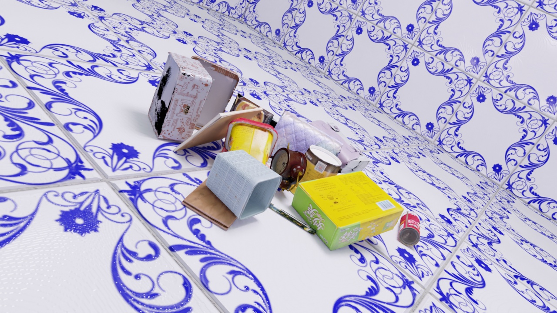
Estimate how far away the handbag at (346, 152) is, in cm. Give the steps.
Opposite edges: (312, 121), (361, 170)
True size ≈ 22.8 cm
Apparent size = √((361 - 312)² + (170 - 121)²) = 69 px
Focal length ≈ 400 px
Depth = focal length · true size / apparent size = 400 · 22.8 / 69 = 132.2 cm
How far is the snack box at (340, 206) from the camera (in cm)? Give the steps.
Opposite edges: (292, 203), (403, 210)
True size ≈ 25.7 cm
Apparent size = √((403 - 292)² + (210 - 203)²) = 111 px
Depth = focal length · true size / apparent size = 400 · 25.7 / 111 = 92.6 cm
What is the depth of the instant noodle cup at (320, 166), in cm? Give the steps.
Opposite edges: (298, 182), (341, 162)
True size ≈ 12.1 cm
Apparent size = √((341 - 298)² + (182 - 162)²) = 47 px
Depth = focal length · true size / apparent size = 400 · 12.1 / 47 = 103.0 cm
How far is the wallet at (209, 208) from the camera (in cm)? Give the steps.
Opposite edges: (193, 190), (227, 229)
True size ≈ 10.0 cm
Apparent size = √((227 - 193)² + (229 - 190)²) = 52 px
Depth = focal length · true size / apparent size = 400 · 10.0 / 52 = 76.9 cm
